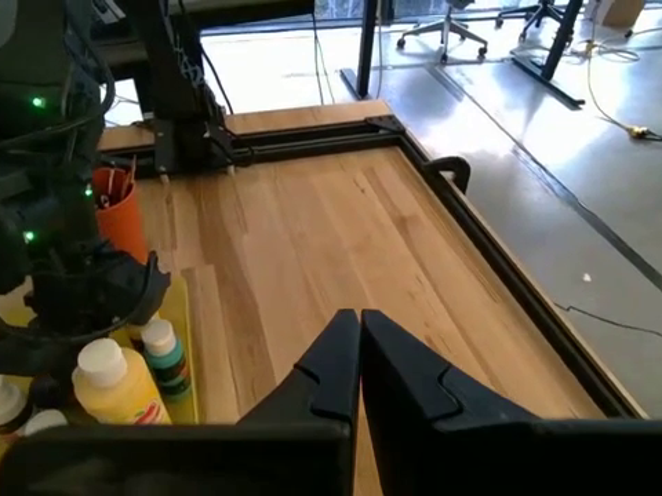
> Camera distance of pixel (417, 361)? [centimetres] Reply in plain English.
The z-distance from the camera to pixel (417, 361) is 7.6cm.
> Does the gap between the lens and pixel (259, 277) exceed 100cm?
No
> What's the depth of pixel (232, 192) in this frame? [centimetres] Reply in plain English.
The camera sees pixel (232, 192) at a depth of 70.7cm.
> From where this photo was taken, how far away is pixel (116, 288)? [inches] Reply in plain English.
The estimated depth of pixel (116, 288) from the camera is 14.3in.
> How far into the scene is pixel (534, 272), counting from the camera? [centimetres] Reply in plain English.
From where the picture was taken, pixel (534, 272) is about 180.9cm away.
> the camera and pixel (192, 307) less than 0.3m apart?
No
